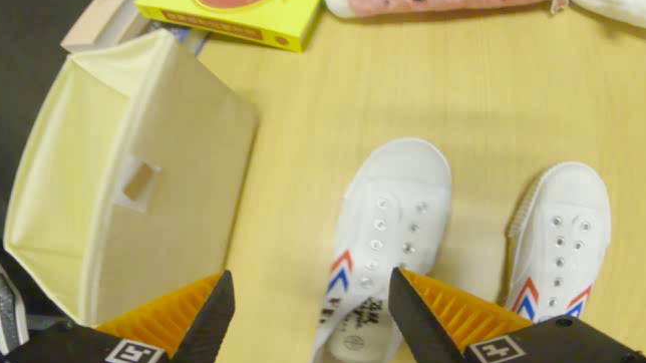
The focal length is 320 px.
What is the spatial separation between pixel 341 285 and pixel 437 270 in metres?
0.09

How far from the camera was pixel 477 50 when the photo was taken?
0.30 m

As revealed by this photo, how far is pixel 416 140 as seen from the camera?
0.26 m

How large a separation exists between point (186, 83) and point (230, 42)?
21.7cm

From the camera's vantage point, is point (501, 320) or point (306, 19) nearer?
point (501, 320)

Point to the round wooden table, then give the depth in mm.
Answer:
(518, 87), 278 mm

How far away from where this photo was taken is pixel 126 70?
0.26m

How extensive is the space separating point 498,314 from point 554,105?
0.28m

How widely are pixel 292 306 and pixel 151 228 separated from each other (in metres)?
0.15

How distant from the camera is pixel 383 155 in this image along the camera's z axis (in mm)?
263

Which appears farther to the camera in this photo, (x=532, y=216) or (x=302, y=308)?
(x=302, y=308)

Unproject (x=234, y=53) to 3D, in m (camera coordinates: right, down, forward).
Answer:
(-0.123, -0.198, 0.400)

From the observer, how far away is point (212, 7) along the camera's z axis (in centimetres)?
32.9

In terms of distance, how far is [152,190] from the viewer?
226mm

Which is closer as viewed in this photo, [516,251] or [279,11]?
[516,251]

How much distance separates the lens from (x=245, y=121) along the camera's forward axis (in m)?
0.34

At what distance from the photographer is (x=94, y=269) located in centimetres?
18.0

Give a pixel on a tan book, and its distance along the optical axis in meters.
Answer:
(116,2), 0.344 meters

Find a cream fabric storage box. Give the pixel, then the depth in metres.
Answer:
(136, 178), 0.210 metres

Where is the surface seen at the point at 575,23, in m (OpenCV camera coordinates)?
(0.328, -0.210, 0.264)
